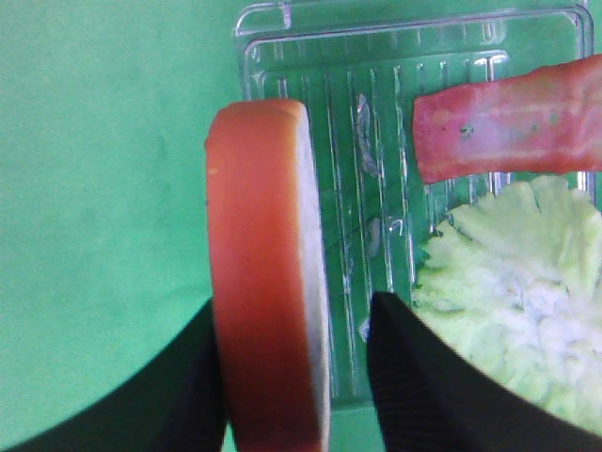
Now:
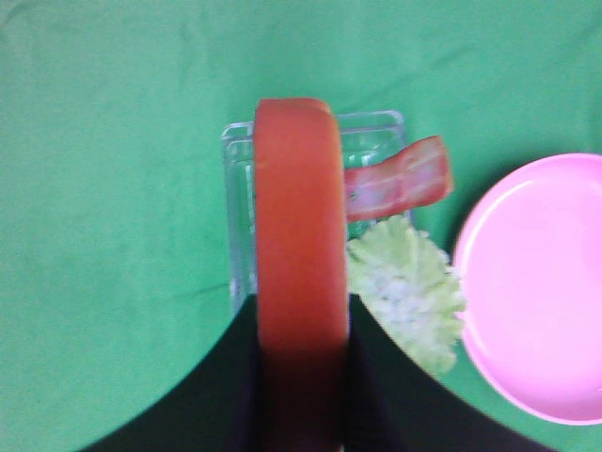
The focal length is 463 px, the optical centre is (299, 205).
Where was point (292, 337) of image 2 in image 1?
moved
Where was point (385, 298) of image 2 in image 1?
[518, 308]
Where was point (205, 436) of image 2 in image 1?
on the gripper
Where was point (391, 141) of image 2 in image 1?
[541, 30]
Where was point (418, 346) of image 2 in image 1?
[576, 396]
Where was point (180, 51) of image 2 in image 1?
out of view
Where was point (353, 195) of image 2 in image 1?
[464, 130]
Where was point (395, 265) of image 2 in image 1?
[544, 260]
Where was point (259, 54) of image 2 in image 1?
out of view
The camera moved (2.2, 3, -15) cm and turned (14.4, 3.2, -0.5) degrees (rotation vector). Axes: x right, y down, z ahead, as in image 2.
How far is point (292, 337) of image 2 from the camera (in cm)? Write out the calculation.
Same point in image 1: it moved, so can't triangulate
Depth by eye ≈ 8.9 cm
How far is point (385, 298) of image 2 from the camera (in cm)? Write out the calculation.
Same point in image 1: (518, 308)
Lens distortion: small
Corrected for the turn = (518, 308) rotated by (-14.4, -3.2, 0.5) degrees = (504, 438)
Disparity in y = 438 - 298 = 140 px
Pixels from centre = 438 - 205 = 233 px
Depth = (focal length * move down - pixels from centre * move ahead) / disparity = (463 * 3 - 233 * (-15)) / 140 = (1389 - (-3495)) / 140 = 4884 / 140 = 34.9 cm
